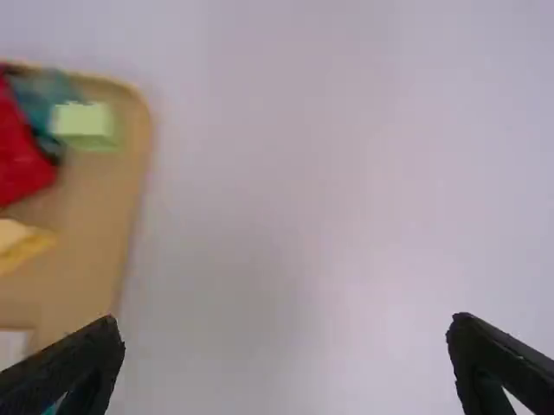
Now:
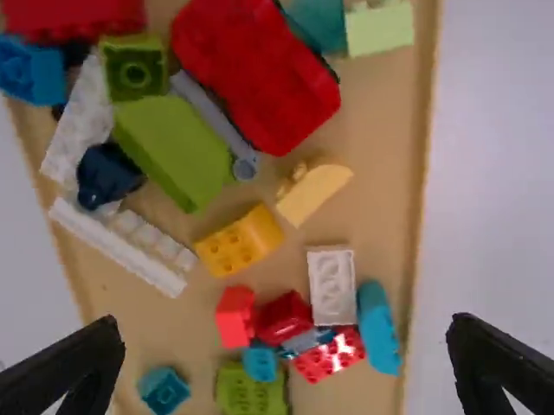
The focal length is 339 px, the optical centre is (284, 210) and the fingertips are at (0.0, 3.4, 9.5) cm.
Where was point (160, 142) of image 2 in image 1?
out of view
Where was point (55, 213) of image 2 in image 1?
out of view
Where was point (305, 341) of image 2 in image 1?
out of view
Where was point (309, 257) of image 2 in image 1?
out of view
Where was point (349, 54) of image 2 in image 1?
[57, 134]
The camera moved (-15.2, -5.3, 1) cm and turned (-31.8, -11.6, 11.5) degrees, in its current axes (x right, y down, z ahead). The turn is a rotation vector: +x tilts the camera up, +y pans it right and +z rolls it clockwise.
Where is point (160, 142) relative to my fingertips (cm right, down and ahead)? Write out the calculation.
Same point in image 1: out of view, so can't triangulate
Estimated depth ≈ 16.4 cm
Right of the camera = (x − centre x) × depth ÷ focal length = (160 − 284) × 16.4 ÷ 339 = -6.0 cm
Down from the camera = (y − centre y) × depth ÷ focal length = (142 − 210) × 16.4 ÷ 339 = -3.3 cm
Offset = (right, down, depth) − fingertips = (-6.0, -3.3, 16.4) − (0.0, 3.4, 9.5) = (-6.0, -6.7, 6.9) cm
Between the fingers? no
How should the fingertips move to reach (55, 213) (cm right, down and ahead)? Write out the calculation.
Same point in image 1: out of view, so can't triangulate
Estimated depth ≈ 21.0 cm
Right of the camera = (x − centre x) × depth ÷ focal length = (55 − 284) × 21.0 ÷ 339 = -14.2 cm
Down from the camera = (y − centre y) × depth ÷ focal length = (213 − 210) × 21.0 ÷ 339 = 0.2 cm
Offset = (right, down, depth) − fingertips = (-14.2, 0.2, 21.0) − (0.0, 3.4, 9.5) = (-14.2, -3.2, 11.5) cm
Between the fingers? no
